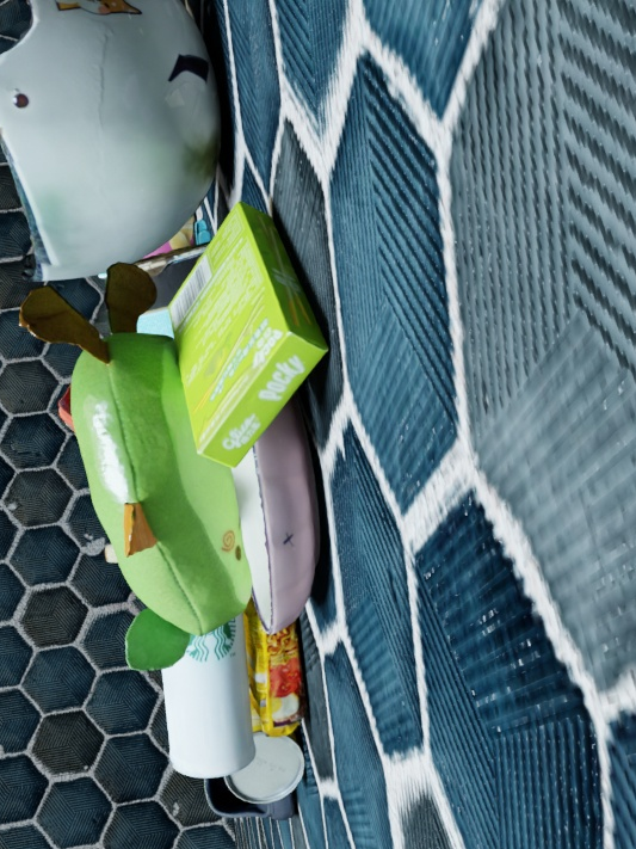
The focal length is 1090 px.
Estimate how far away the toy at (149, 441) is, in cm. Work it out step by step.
Edges: (46, 286), (167, 667)
Actual size: about 24.5 cm
Size in pixels = sqrt((167 - 46)^2 + (667 - 286)^2) = 400 px
Distance = focal length * actual size / size in pixels = 1090 * 24.5 / 400 = 66.8 cm
